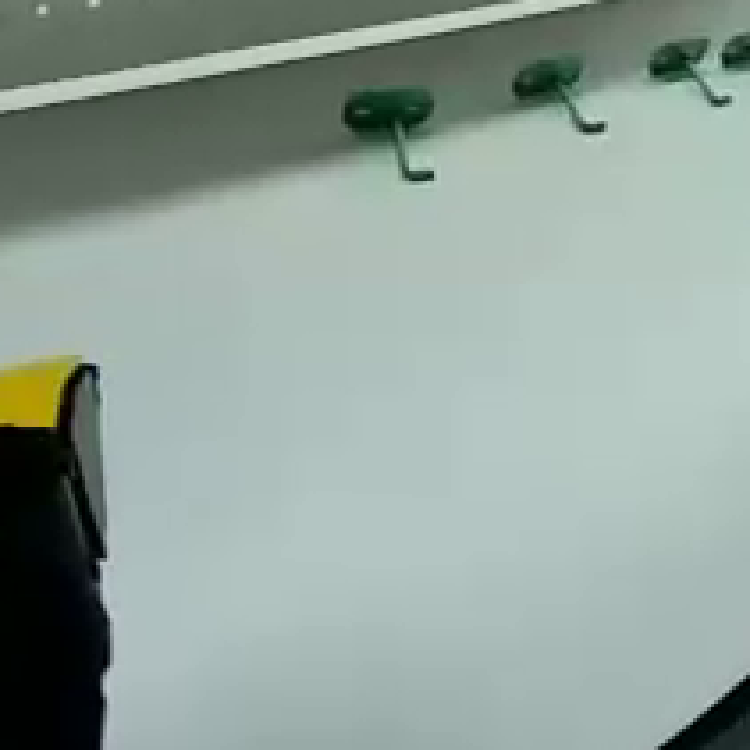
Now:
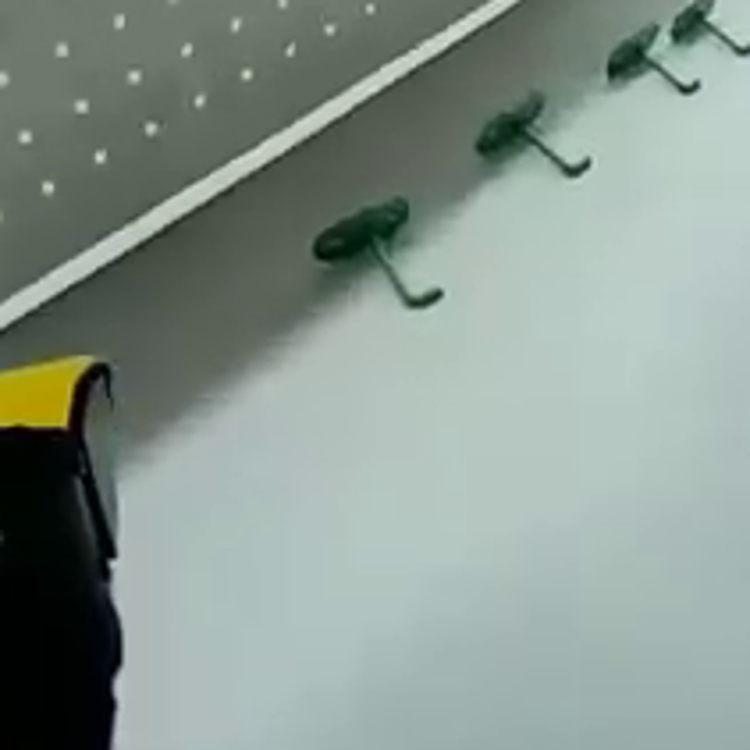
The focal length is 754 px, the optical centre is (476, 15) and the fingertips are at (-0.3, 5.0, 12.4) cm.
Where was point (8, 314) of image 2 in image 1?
[67, 93]
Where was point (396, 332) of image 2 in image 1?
[385, 192]
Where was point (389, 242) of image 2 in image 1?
[408, 129]
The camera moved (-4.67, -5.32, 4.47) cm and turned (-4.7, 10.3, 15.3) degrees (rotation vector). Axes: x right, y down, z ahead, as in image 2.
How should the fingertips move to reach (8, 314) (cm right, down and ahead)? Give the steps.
Match in image 1: (67, 93)
Lens distortion: too large to triangulate
Estimated depth ≈ 25.2 cm
Right of the camera ≈ -19.5 cm
Down from the camera ≈ 12.5 cm
Offset = (right, down, depth) - fingertips = (-19.5, 12.5, 25.2) - (-0.3, 5.0, 12.4) = (-19.2, 7.5, 12.8) cm
Would closing now pinch that exact spot? no
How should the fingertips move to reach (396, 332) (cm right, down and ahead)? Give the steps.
Match in image 1: (385, 192)
Lens distortion: too large to triangulate
Estimated depth ≈ 26.6 cm
Right of the camera ≈ -3.0 cm
Down from the camera ≈ 12.0 cm
Offset = (right, down, depth) - fingertips = (-3.0, 12.0, 26.6) - (-0.3, 5.0, 12.4) = (-2.7, 7.0, 14.2) cm
Would closing now pinch that exact spot? no
